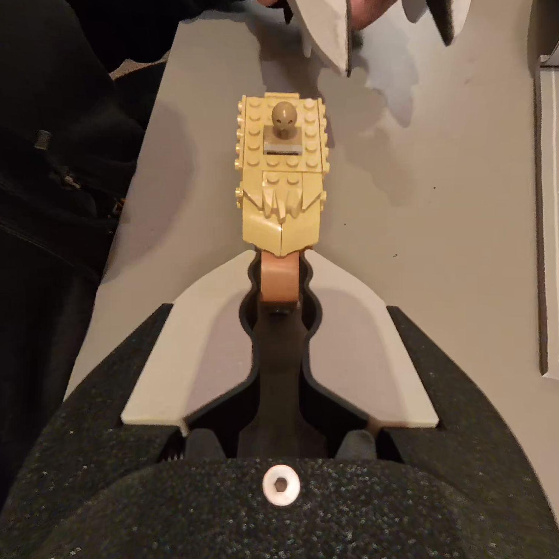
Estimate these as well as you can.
<question>whether the spot at pixel <317, 64> is farther from the viewer than the spot at pixel <274, 400>
Write 1 for yes and 0 for no.</question>
<answer>1</answer>
<question>What's the range from the camera to the spot at pixel <0, 81>, in centimetres? Don't use digits.</question>
<answer>fifteen centimetres</answer>
<question>Tell me the distance from the viewpoint to the spot at pixel <490, 146>. Measure in centimetres. Don't use digits.</question>
<answer>eighteen centimetres</answer>
<question>How far does the spot at pixel <136, 217> lie from the point of view of this shot, in centimetres? Don't use digits.</question>
<answer>twenty centimetres</answer>
